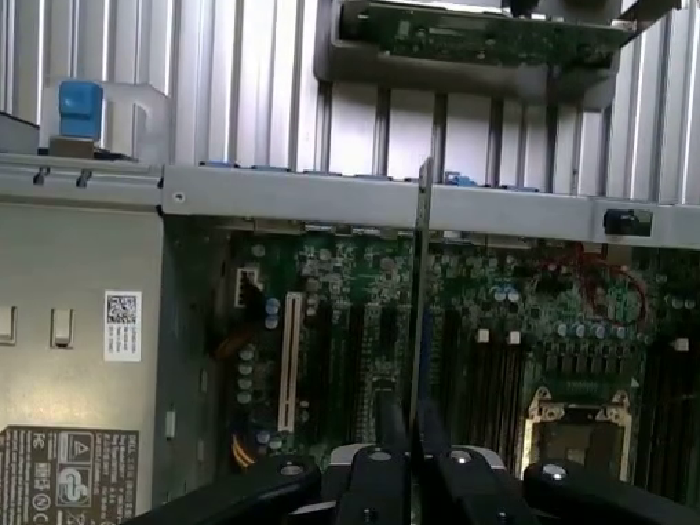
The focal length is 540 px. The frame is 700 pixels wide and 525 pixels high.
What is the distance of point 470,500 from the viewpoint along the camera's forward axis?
8.8 centimetres

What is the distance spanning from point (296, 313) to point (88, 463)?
161 millimetres

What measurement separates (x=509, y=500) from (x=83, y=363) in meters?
0.16

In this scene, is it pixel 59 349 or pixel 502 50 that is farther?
pixel 502 50

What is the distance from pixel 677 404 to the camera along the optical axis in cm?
36.6

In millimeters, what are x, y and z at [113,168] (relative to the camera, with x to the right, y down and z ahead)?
(-83, -33, 192)

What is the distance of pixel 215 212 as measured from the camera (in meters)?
0.19

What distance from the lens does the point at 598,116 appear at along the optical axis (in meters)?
0.38

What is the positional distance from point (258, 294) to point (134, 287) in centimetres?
14.8

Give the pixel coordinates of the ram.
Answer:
(422, 285)

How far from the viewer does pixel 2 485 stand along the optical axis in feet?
0.64

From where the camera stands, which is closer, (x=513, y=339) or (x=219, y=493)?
(x=219, y=493)

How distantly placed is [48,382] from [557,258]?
0.30 metres

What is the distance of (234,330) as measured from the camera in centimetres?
28.1

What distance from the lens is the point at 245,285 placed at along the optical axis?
0.34 meters

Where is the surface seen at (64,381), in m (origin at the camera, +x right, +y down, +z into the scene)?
(-0.103, 0.043, 0.196)

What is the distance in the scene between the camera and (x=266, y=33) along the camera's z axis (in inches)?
14.03

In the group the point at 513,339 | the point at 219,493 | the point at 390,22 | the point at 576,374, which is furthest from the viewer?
the point at 576,374
